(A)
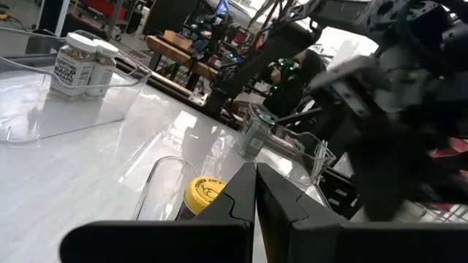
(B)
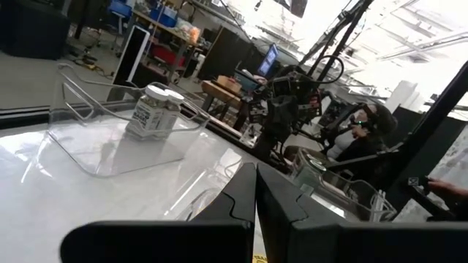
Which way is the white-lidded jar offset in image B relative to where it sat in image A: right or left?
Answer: right
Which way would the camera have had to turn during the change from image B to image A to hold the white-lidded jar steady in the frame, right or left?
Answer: left
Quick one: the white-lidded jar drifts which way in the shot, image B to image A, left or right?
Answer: left
